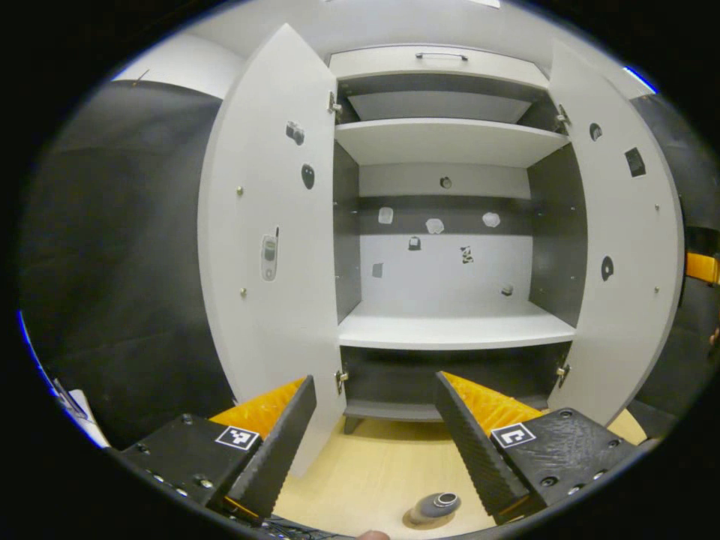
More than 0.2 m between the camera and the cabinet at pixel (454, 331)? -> Yep
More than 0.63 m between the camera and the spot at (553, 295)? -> Nope
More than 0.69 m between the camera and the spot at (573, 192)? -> Nope
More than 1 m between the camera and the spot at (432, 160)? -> Nope
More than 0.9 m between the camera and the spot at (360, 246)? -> Nope
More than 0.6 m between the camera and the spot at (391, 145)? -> Nope
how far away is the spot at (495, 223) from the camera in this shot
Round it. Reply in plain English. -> It's about 0.54 m away.
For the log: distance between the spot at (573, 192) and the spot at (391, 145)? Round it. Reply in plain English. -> Just about 0.40 m.
